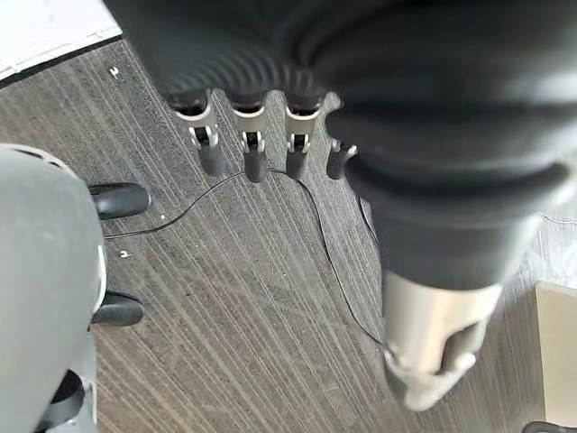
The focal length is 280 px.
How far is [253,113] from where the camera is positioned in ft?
0.447

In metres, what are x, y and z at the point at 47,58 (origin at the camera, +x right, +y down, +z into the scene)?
(-0.429, -0.310, 0.496)

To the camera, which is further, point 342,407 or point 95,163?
point 342,407

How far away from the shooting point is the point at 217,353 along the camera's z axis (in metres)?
0.735

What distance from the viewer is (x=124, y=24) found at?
0.064m

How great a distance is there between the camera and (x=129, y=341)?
2.107ft

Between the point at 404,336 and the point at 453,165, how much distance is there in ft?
0.160

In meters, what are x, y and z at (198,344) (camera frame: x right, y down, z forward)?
(-0.231, 0.276, 0.710)

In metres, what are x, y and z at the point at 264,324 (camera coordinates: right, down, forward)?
(-0.074, 0.250, 0.777)

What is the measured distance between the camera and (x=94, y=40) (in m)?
0.510

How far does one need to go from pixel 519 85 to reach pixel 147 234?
2.199 ft

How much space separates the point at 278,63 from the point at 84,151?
62.6cm

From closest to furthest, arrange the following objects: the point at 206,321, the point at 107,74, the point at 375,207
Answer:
the point at 375,207 → the point at 107,74 → the point at 206,321

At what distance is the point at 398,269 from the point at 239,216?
2.103ft

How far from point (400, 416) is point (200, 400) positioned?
32.92 inches

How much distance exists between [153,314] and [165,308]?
2.6cm

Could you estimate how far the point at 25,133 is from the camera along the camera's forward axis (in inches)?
19.94

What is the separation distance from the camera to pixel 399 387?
0.330 feet

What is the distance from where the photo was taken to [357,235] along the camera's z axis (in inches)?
33.48

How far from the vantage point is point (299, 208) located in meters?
0.749

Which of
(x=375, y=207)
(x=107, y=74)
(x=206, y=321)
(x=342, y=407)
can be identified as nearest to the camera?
(x=375, y=207)

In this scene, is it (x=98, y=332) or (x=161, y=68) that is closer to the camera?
(x=161, y=68)

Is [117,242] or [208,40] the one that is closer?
[208,40]
